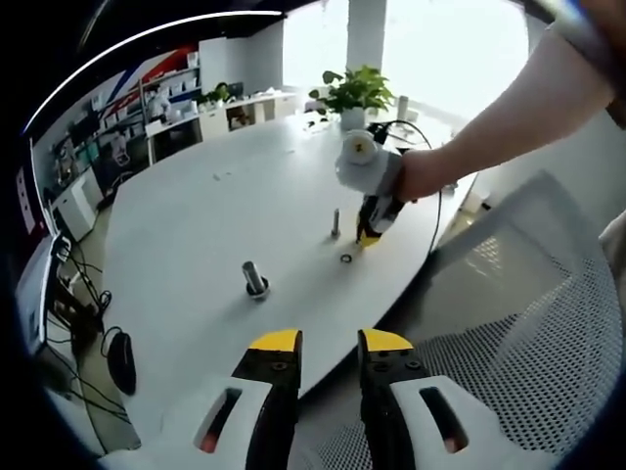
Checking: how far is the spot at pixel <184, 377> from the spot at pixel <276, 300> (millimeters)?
189mm

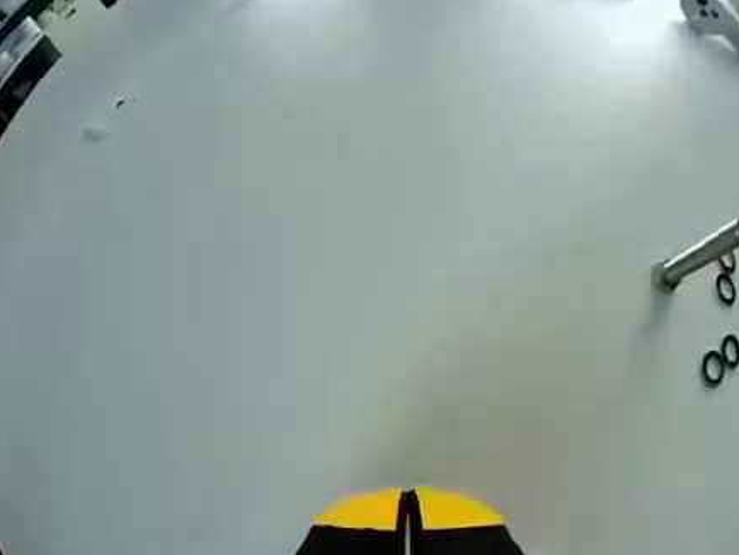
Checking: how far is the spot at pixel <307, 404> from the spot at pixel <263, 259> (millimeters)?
69mm

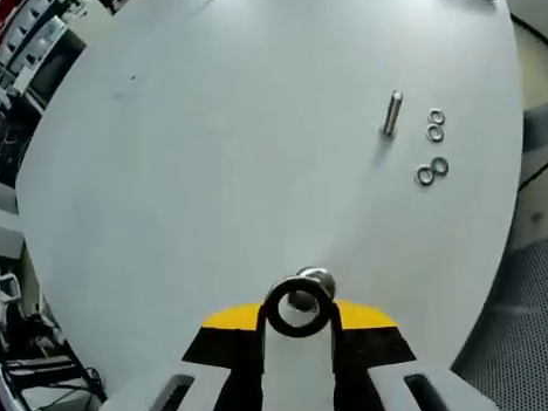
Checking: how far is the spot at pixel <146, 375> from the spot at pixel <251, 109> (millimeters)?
346mm

